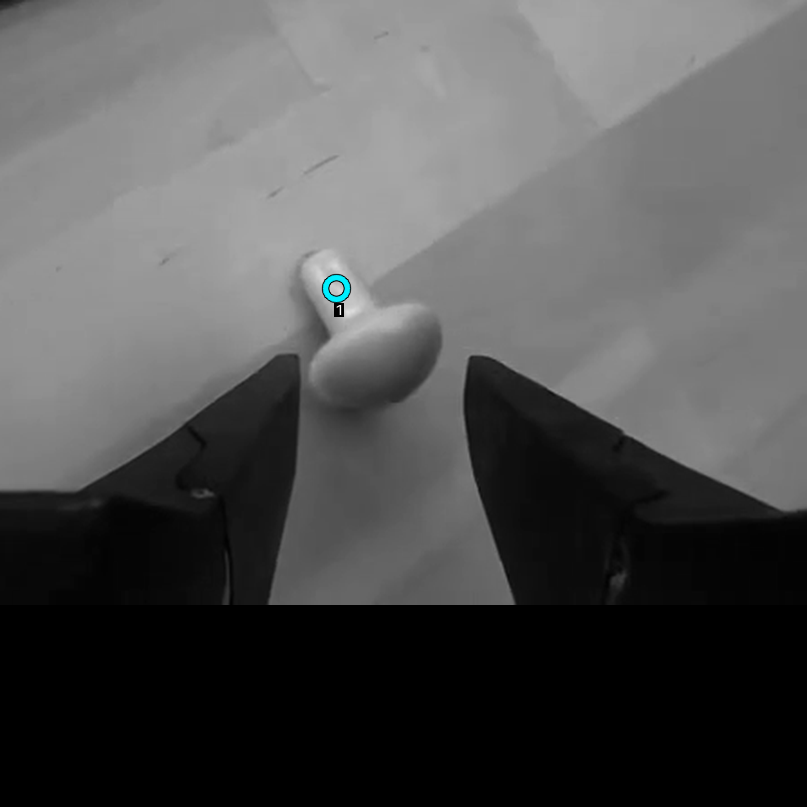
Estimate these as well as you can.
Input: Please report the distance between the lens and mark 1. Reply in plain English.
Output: Seen from the camera, mark 1 lies at a depth of 124 millimeters.
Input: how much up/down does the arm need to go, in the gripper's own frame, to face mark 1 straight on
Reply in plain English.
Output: In the eye-in-hand camera, the up/down gap between the gripper's aim and mark 1 is 13 millimeters up.
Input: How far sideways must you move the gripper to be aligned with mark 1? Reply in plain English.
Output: The lateral shift required before the jaws line up with mark 1 is 7 millimeters to the left.
